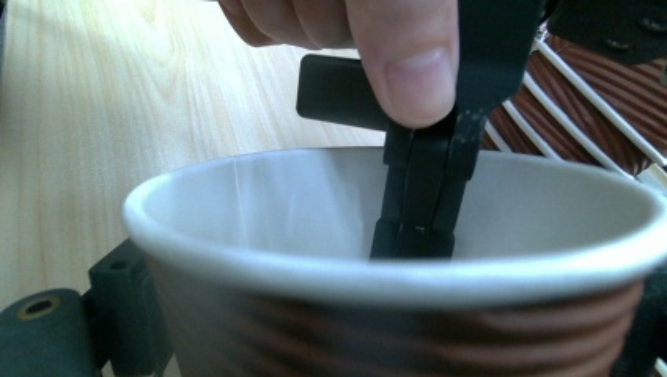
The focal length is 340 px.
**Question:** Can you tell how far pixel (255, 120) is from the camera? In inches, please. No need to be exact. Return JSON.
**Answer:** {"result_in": 9}

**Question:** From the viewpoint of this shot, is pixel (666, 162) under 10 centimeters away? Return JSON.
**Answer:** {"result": false}

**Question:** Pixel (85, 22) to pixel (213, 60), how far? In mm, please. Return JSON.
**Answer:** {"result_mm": 77}

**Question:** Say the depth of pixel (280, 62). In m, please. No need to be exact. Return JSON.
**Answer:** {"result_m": 0.30}

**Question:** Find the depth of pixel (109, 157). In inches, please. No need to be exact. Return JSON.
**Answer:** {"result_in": 6}

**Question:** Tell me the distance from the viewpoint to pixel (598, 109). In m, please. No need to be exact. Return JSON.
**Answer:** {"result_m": 0.15}

